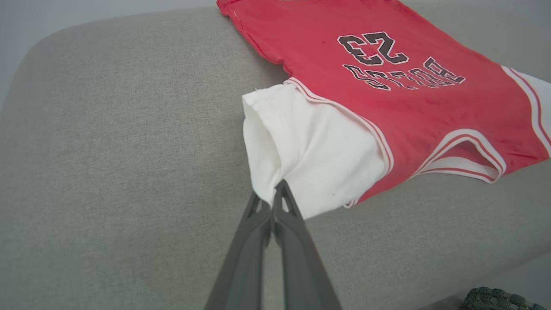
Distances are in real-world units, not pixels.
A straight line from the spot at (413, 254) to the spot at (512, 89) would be 24cm long.
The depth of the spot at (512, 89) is 25cm.
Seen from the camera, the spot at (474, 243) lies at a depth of 22cm.
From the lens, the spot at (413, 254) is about 21cm away.
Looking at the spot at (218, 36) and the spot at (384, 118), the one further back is the spot at (218, 36).
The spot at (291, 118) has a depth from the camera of 15cm.
